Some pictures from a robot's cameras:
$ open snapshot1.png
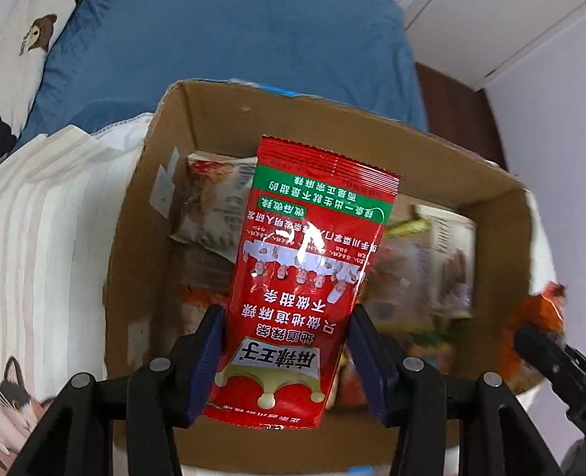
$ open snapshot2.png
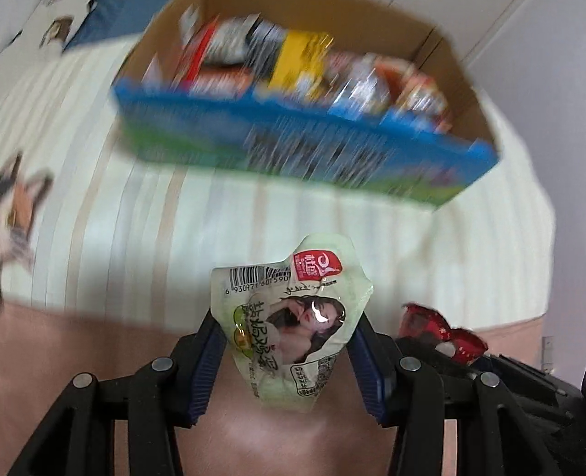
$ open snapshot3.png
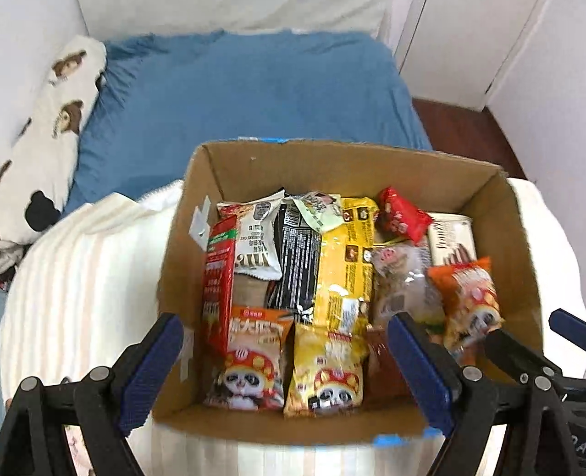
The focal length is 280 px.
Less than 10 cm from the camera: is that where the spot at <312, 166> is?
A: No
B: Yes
A
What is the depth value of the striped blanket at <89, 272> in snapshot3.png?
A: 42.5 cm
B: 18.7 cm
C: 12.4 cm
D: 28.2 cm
D
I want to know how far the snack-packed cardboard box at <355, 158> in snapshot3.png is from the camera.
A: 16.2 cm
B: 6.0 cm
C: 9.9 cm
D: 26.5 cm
D
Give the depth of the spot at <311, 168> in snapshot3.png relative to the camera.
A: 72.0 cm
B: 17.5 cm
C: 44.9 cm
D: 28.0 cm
D
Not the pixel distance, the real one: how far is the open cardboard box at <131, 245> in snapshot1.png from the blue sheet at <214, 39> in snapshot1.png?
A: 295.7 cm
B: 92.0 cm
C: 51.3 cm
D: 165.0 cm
B
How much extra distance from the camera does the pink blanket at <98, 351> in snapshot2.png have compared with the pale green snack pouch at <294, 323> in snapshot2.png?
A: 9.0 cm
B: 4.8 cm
A
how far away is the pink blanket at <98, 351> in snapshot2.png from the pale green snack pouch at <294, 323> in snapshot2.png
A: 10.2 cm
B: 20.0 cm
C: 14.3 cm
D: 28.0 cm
B
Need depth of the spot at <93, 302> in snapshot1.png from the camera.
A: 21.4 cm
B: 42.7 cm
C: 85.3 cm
A
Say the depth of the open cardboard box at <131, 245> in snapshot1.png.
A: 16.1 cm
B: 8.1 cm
A
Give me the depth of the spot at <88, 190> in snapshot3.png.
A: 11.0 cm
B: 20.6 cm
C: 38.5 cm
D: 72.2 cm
D
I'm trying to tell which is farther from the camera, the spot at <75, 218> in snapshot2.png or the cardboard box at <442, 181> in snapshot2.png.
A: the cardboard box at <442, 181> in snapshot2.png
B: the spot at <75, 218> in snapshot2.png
A
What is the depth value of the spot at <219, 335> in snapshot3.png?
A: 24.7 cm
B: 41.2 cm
A
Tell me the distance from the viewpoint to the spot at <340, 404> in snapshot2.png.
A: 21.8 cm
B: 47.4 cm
A
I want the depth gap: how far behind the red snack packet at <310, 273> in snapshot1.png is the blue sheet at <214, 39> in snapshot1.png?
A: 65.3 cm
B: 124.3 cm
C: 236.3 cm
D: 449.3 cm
A
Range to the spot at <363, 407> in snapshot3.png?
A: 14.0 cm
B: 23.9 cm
B
